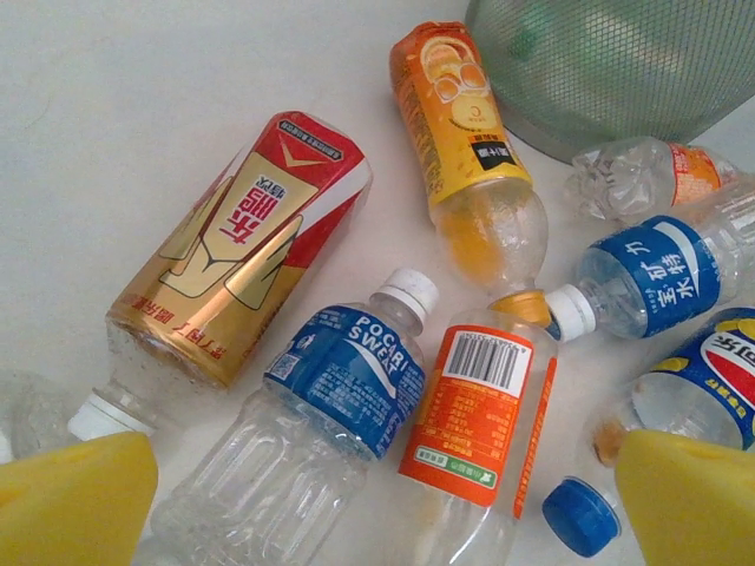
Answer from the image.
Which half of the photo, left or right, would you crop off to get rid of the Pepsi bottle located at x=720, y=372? Right
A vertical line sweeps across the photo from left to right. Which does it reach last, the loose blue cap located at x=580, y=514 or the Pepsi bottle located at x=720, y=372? The Pepsi bottle
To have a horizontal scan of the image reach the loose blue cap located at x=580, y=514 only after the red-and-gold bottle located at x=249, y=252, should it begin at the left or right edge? Left
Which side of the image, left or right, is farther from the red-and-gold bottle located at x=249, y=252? Right
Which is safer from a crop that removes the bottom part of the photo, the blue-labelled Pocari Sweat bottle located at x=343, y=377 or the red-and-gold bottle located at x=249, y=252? The red-and-gold bottle
